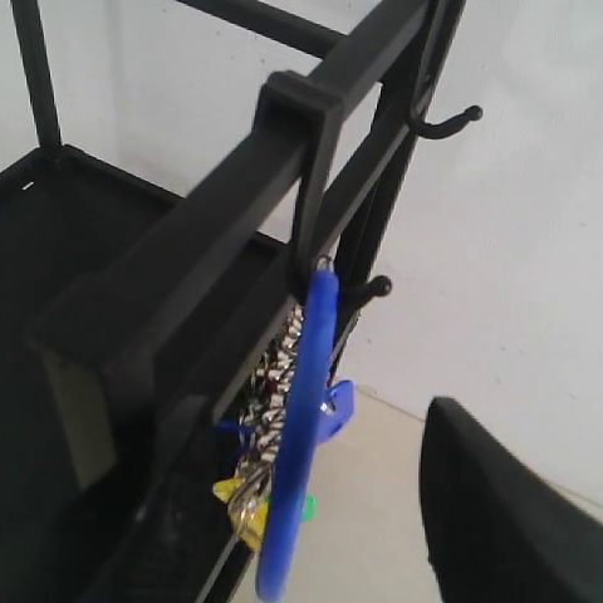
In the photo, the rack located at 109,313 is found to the left of the gripper.
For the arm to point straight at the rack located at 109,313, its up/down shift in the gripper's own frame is 0.038 m up.
